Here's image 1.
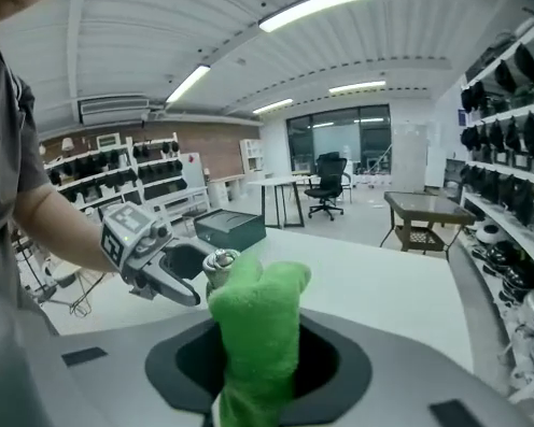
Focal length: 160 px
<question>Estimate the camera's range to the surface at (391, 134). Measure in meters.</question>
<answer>Roughly 3.80 m from the viewpoint.</answer>
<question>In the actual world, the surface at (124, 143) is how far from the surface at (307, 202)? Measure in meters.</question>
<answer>About 4.21 m apart.</answer>
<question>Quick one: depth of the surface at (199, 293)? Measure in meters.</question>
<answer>Roughly 0.33 m.</answer>
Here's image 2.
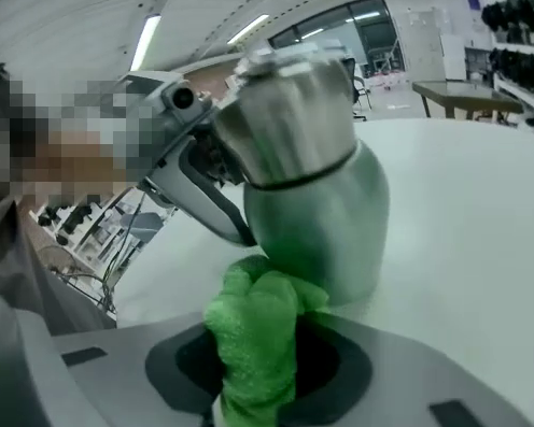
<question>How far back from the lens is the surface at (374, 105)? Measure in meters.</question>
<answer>2.57 m, roughly.</answer>
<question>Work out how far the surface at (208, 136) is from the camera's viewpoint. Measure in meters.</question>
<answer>0.14 m or so.</answer>
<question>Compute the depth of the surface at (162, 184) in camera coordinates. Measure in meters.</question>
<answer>Its depth is about 0.11 m.</answer>
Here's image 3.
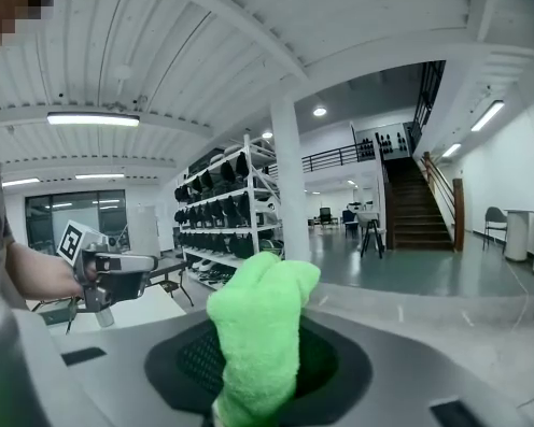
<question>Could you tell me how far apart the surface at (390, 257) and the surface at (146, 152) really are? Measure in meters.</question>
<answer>~5.43 m</answer>
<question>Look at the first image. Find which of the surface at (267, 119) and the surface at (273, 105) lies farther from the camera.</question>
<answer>That would be the surface at (267, 119).</answer>
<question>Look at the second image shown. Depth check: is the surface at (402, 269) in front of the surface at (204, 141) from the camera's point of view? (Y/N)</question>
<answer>Y</answer>
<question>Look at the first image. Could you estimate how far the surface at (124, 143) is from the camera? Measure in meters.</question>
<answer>Around 2.64 m.</answer>
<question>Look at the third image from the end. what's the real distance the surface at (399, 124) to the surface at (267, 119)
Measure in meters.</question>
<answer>Around 4.49 m, point to point.</answer>
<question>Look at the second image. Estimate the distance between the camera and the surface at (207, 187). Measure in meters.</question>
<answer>It's about 0.11 m away.</answer>
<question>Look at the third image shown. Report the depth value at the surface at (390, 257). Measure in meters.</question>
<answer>Somewhere near 2.32 m.</answer>
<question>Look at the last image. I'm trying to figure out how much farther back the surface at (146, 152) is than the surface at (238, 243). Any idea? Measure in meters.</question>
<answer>My estimate is 1.40 m.</answer>
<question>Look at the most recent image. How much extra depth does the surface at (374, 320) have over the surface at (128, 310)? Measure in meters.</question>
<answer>Around 0.75 m deeper.</answer>
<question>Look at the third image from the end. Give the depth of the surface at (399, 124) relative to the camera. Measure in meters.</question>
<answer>I'd estimate 3.49 m.</answer>
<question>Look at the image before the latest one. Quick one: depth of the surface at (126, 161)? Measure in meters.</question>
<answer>The camera is 0.10 m from the surface at (126, 161).</answer>
